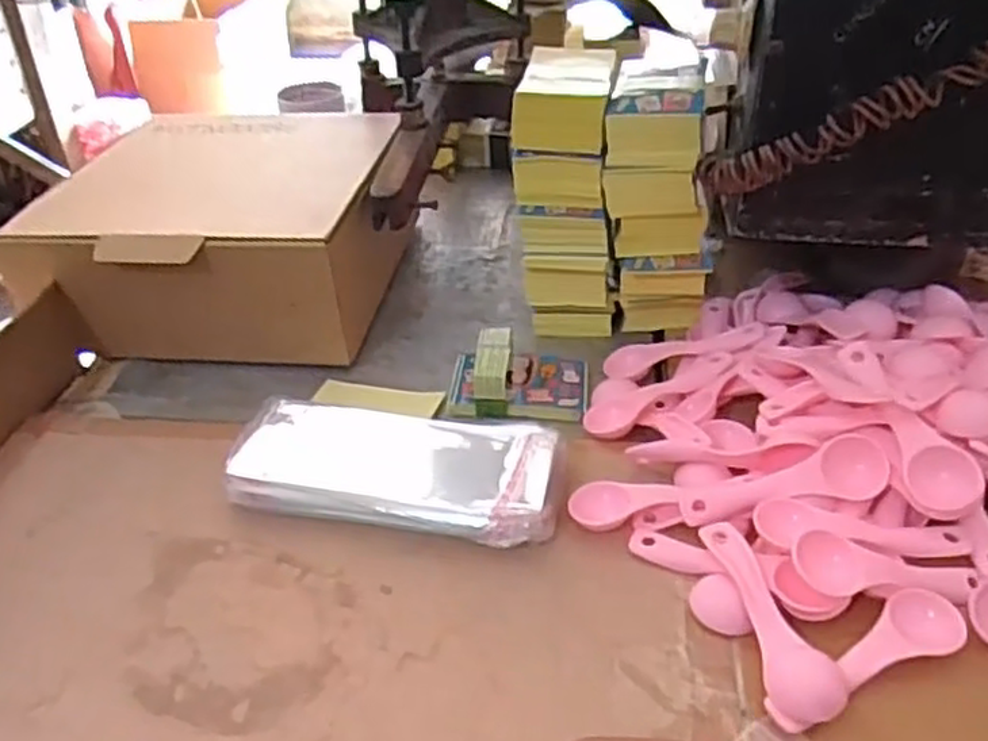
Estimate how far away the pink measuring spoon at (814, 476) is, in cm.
48.0
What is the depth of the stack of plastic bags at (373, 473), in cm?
52.5
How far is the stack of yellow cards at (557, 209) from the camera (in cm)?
64.3
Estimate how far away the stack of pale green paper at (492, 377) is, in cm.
60.1
